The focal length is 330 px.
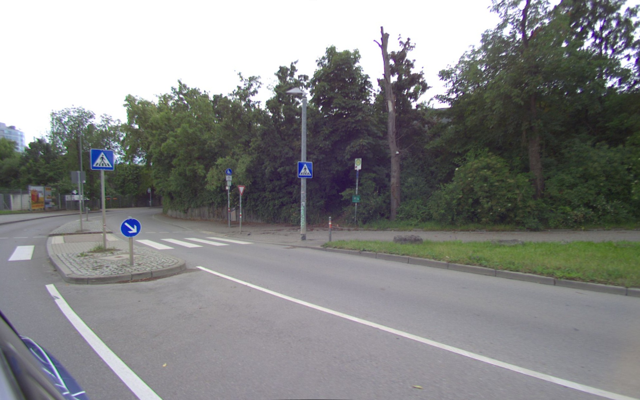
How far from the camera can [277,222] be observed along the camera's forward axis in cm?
2130

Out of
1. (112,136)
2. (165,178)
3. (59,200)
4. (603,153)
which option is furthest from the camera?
(59,200)

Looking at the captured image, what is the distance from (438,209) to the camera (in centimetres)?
1502

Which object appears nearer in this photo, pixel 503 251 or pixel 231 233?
pixel 503 251

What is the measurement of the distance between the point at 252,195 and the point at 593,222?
57.9ft

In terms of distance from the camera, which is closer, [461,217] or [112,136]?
[461,217]

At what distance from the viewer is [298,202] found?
20.6 meters

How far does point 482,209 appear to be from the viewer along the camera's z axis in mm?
14330

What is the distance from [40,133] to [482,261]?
54.9 metres

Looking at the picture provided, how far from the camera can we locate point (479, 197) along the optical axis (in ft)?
46.5

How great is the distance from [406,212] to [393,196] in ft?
3.14

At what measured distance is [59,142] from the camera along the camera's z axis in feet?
150

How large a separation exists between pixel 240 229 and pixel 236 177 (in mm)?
3623

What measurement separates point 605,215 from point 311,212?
44.2 ft

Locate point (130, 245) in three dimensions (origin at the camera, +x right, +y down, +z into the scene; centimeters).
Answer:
(-746, 182, 1342)

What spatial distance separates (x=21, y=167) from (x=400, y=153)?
70.9 m

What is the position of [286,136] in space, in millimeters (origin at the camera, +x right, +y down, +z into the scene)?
(-1766, -3729, 20521)

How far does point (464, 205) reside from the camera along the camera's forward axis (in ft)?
48.1

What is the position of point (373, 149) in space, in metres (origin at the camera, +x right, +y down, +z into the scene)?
(3.25, -2.67, 18.43)

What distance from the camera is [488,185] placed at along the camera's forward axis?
1387cm

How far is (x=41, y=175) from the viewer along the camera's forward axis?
5686 centimetres

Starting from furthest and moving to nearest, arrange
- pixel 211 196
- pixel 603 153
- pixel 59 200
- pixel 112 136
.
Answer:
1. pixel 59 200
2. pixel 112 136
3. pixel 211 196
4. pixel 603 153

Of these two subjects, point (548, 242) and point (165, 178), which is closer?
point (548, 242)
